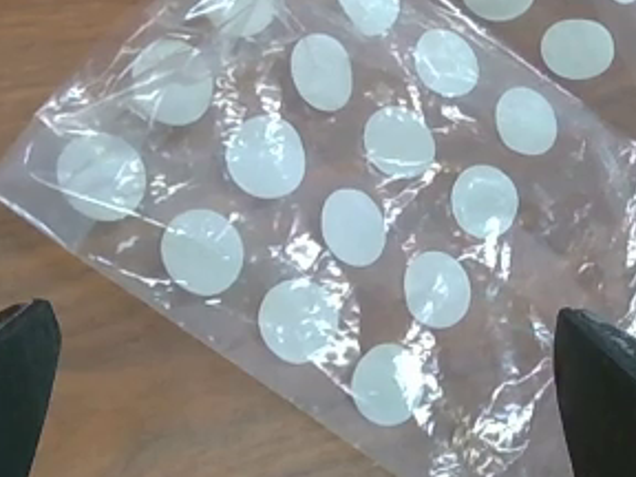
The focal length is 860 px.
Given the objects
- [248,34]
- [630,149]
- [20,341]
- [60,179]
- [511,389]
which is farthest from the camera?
[630,149]

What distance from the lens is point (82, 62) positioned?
0.30 m

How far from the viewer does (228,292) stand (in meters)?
0.30

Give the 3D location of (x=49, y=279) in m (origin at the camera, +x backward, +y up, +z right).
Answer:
(-0.292, -0.013, -0.089)

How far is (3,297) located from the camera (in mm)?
287

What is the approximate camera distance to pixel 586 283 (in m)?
0.35

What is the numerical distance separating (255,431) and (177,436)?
1.05 inches

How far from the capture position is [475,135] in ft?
1.14

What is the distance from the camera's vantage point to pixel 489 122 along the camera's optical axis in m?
0.35

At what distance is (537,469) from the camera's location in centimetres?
33.5

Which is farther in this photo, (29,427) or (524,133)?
(524,133)

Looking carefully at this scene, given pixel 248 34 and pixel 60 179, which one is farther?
pixel 248 34

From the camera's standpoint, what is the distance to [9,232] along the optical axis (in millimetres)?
290

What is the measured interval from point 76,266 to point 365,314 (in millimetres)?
104

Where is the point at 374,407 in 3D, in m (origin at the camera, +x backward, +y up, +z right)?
(-0.317, -0.061, 0.021)

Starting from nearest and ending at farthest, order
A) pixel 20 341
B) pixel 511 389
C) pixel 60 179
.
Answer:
1. pixel 20 341
2. pixel 60 179
3. pixel 511 389

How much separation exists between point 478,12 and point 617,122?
8.0 cm

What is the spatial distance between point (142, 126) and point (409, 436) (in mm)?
147

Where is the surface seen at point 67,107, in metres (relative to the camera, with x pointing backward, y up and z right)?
(-0.280, 0.043, -0.081)

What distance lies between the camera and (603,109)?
36.6 centimetres

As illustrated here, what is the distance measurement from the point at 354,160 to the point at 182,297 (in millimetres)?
82

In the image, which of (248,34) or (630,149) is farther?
(630,149)

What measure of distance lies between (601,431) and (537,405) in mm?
225
